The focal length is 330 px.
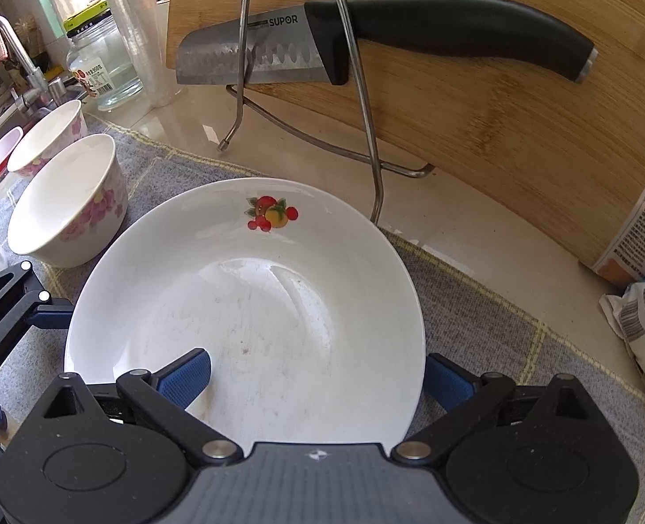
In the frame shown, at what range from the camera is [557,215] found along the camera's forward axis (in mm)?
117

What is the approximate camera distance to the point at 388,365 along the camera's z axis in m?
0.128

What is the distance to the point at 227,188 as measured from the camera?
0.180m

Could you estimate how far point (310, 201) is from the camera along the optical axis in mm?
172

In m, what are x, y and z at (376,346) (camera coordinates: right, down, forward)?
(0.023, 0.036, 0.137)

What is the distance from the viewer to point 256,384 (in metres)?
0.146

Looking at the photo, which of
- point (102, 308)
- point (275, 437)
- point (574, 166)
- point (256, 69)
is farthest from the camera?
point (256, 69)

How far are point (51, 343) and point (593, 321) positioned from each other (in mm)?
359

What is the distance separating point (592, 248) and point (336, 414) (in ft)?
0.450

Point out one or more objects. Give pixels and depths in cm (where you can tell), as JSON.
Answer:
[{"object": "wire rack", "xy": [366, 109]}, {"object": "glass jar", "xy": [99, 72]}, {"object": "tap", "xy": [35, 77]}, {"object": "wooden cutting board", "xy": [484, 107], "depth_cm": 11.7}, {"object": "knife", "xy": [417, 24], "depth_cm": 10.1}, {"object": "white flowered bowl", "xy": [68, 204], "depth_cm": 21.4}]

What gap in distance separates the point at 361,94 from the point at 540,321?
15.2 cm

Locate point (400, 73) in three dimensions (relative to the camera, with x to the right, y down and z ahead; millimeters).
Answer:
(37, -89, 133)

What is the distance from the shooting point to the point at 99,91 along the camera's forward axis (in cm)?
31.3

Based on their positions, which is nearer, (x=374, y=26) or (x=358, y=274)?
(x=374, y=26)

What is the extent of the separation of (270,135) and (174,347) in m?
0.175

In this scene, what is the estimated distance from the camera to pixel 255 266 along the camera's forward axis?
178mm

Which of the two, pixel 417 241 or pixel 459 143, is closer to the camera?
pixel 459 143

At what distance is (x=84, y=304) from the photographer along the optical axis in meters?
0.147
